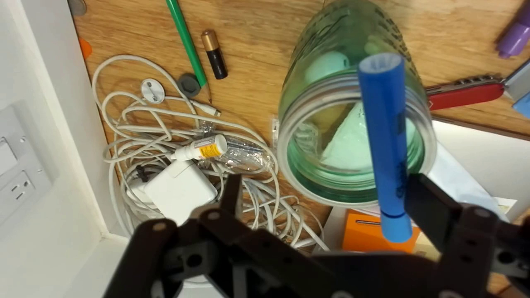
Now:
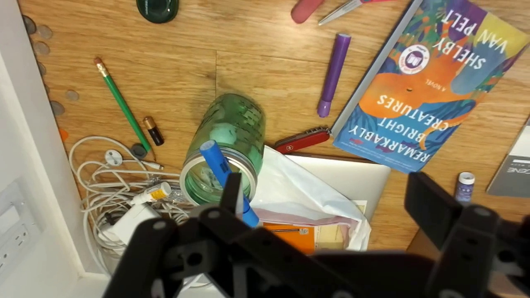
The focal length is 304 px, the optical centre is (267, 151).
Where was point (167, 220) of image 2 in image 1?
on the gripper
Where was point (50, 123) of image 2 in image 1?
[66, 27]
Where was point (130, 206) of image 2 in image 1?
[169, 161]
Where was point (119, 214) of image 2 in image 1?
[155, 169]
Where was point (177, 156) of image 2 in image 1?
[243, 99]
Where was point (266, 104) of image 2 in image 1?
[407, 26]
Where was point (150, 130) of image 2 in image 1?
[209, 54]
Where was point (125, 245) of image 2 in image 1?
[159, 210]
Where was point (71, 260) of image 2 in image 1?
[91, 219]
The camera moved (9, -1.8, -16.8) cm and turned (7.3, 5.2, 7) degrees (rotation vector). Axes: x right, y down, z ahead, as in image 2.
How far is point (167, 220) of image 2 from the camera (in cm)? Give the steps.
In image 1: it moves with the camera, so can't triangulate
Depth ≈ 11.1 cm
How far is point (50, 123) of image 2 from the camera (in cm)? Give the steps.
In image 1: (66, 27)
Lens distortion: small
With the camera's turn undone = (66, 27) rotated by (-7.3, -5.2, -7) degrees = (21, 91)
Parallax in y = 91 − 123 = -32 px
Pixels from centre = 91 − 151 = -60 px
Depth = (focal length × move down − pixels from centre × move ahead) / parallax = (304 × (-1.8) − (-60) × (-16.8)) / (-32) = (-547.2 − 1008) / (-32) = -1555.2 / (-32) = 48.6 cm
